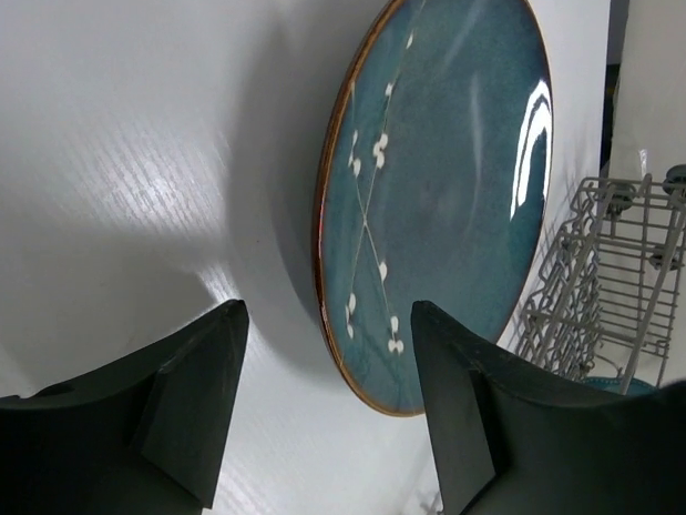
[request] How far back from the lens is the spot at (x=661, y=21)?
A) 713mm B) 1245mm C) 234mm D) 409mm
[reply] D
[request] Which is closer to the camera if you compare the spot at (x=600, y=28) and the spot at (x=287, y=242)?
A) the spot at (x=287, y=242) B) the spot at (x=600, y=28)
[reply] A
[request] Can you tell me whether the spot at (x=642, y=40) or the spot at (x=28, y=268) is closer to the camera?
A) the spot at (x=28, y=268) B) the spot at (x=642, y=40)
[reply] A
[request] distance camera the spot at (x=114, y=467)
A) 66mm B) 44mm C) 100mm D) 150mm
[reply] A
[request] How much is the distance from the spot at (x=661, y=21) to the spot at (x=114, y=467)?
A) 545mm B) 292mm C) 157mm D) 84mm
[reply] A
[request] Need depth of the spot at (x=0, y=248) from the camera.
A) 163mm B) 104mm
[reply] B
